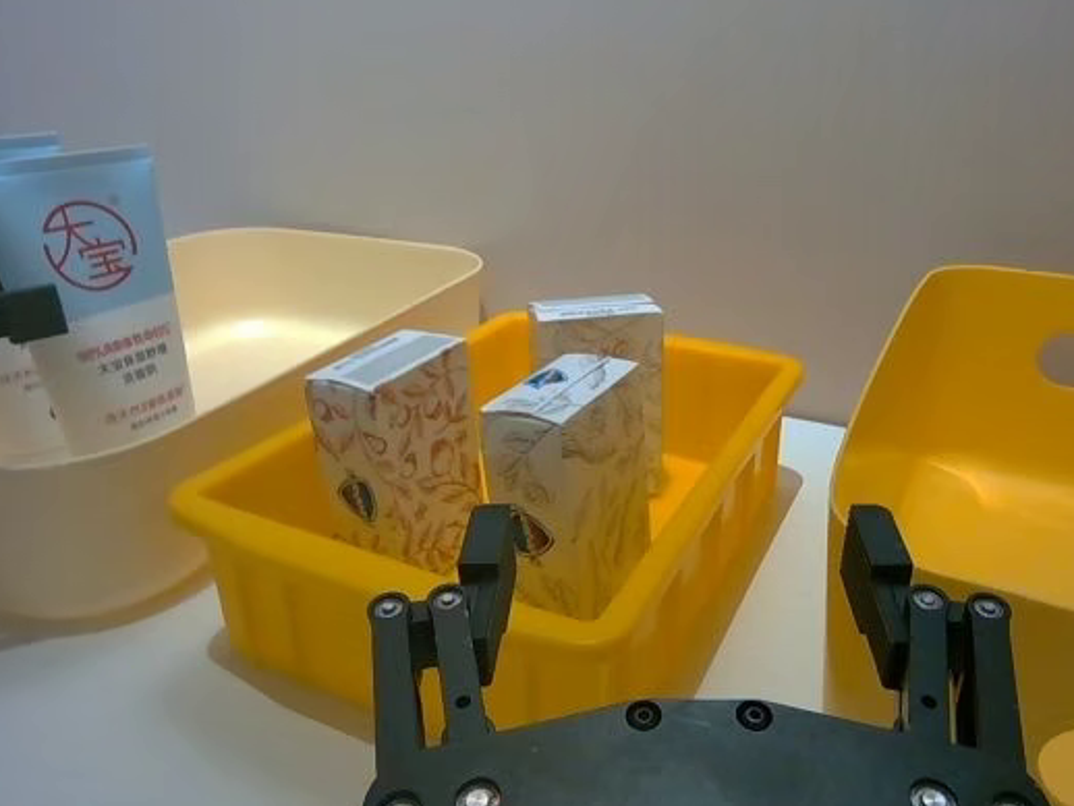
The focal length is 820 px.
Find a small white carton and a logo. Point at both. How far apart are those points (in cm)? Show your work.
Small white carton: at (560, 434), depth ~ 27.5 cm
Logo: at (92, 245), depth ~ 33.6 cm
Difference across the image ~ 21.4 cm
Depth difference = 33.6 - 27.5 = 6.1 cm
Total distance = sqrt(difference across the image**2 + depth difference**2) = sqrt(21.4**2 + 6.1**2) = 22.3 cm
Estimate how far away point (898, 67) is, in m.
0.433
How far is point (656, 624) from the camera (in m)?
0.275
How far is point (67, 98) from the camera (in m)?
0.689
